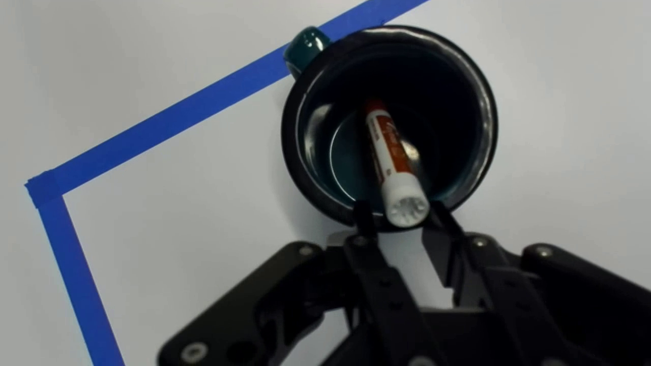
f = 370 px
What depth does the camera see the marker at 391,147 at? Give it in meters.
~0.189 meters
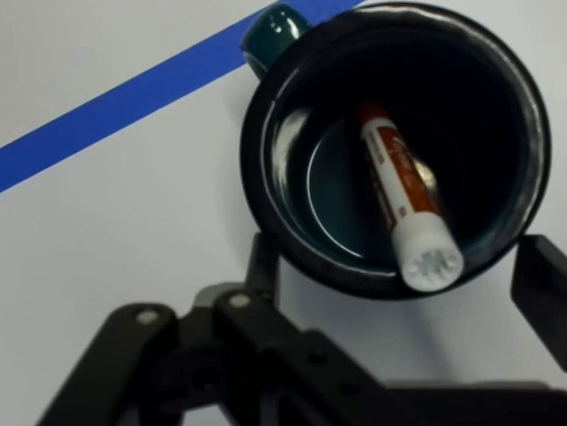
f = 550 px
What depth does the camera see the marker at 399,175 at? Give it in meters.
~0.194 meters
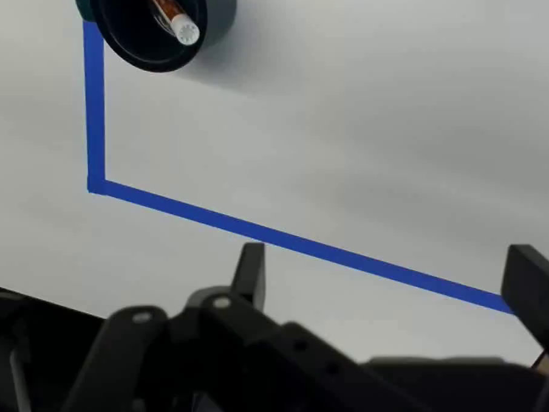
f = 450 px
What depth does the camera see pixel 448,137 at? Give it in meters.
~0.449 meters
